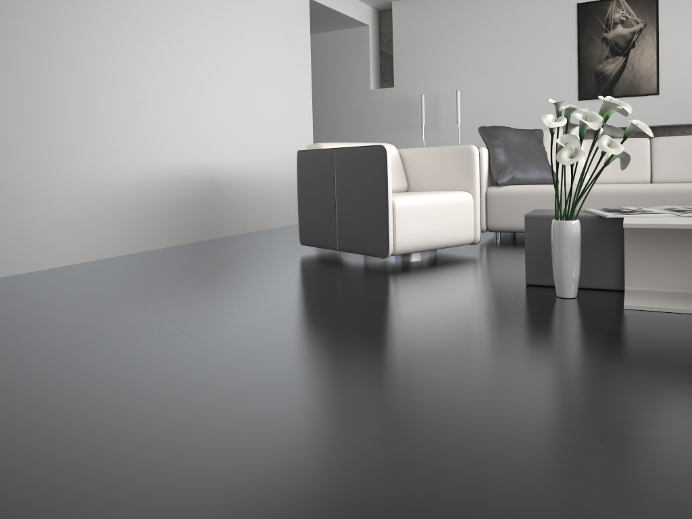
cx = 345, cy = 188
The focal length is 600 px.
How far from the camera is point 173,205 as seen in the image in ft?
14.2

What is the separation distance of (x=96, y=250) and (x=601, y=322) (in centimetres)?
300

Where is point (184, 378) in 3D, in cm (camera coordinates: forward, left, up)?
(157, 43, -50)

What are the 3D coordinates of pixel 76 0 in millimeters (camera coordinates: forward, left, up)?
(3630, 1647, 1146)

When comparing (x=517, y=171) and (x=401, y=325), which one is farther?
(x=517, y=171)

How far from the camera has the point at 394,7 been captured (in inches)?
280

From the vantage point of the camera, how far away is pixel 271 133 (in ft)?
17.8

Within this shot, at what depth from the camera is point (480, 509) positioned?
0.94 m

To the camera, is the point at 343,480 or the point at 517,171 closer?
the point at 343,480

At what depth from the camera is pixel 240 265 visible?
11.1ft

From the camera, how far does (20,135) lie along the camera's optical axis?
130 inches

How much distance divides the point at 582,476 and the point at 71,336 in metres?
1.66

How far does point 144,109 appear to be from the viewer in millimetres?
4104

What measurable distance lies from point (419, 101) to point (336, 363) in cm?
564

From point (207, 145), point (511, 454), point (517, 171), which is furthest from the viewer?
point (207, 145)

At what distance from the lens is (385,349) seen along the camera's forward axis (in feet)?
5.83

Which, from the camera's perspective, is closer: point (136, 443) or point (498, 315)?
point (136, 443)

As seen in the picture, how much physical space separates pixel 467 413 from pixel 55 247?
295cm

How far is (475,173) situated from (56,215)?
2499 millimetres

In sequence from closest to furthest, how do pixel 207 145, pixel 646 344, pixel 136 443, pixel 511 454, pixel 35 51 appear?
pixel 511 454 → pixel 136 443 → pixel 646 344 → pixel 35 51 → pixel 207 145

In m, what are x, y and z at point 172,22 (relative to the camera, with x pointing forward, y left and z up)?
(4.35, 1.27, 1.21)

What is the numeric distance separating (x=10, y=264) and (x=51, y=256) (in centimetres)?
25

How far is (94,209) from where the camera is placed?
12.3ft
